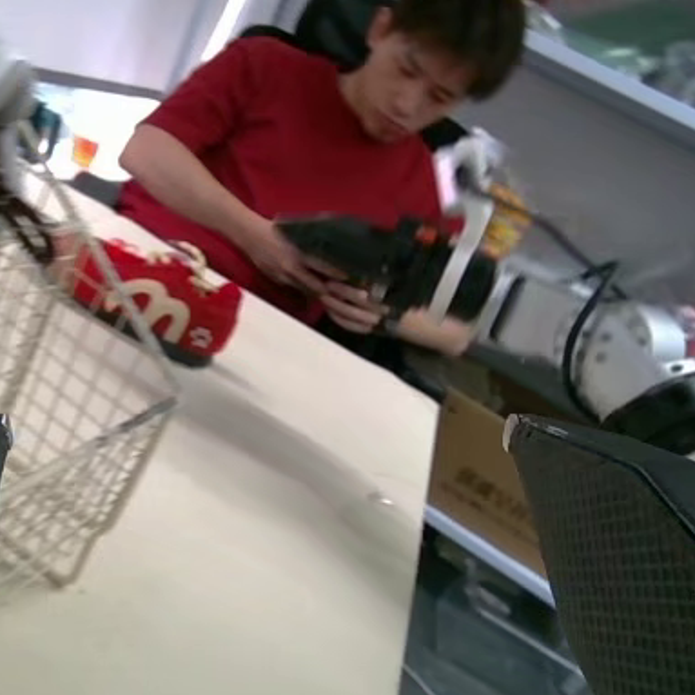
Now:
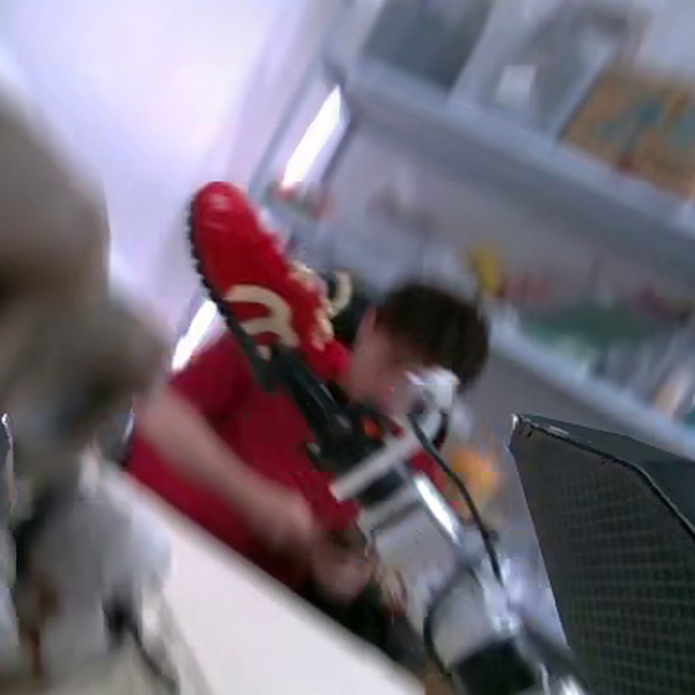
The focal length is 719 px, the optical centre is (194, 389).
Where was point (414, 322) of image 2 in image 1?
[435, 19]
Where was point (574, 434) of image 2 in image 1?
on the gripper
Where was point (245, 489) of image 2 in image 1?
[246, 224]
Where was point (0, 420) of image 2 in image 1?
on the gripper
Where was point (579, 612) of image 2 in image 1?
on the gripper
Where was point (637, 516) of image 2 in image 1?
on the gripper
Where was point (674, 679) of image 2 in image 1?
on the gripper
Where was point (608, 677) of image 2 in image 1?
on the gripper
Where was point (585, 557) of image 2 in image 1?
on the gripper
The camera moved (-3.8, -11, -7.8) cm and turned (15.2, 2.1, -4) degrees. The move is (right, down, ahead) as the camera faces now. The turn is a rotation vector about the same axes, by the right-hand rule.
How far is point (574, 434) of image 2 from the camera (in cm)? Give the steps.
Same point in image 1: it moves with the camera, so can't triangulate
Estimated depth: about 8.9 cm
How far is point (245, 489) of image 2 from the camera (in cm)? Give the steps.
Same point in image 1: (246, 224)
Lens distortion: small
Corrected for the turn = (246, 224) rotated by (-15.2, -2.1, 4) degrees = (223, 421)
Parallax in y = 421 - 489 = -68 px
Pixels from centre = 421 - 389 = 32 px
Depth = (focal length * move down - pixels from centre * move ahead) / parallax = (719 * (-11) - 32 * (-7.8)) / (-68) = (-7909 - (-249.6)) / (-68) = -7659.4 / (-68) = 112.6 cm
